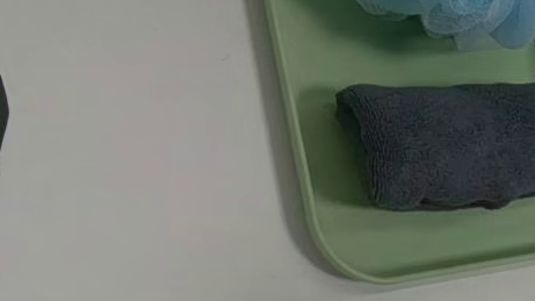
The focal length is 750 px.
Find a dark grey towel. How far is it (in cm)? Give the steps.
Location: (464, 141)
Endpoints: (457, 86), (458, 207)
Apparent size = sqrt((458 - 457)^2 + (207 - 86)^2) = 121 px
Physical size: about 5.4 cm
Distance = focal length * physical size / apparent size = 750 * 5.4 / 121 = 33.5 cm
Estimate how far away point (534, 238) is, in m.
0.374
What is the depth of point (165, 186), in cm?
33.4
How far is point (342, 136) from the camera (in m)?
0.362
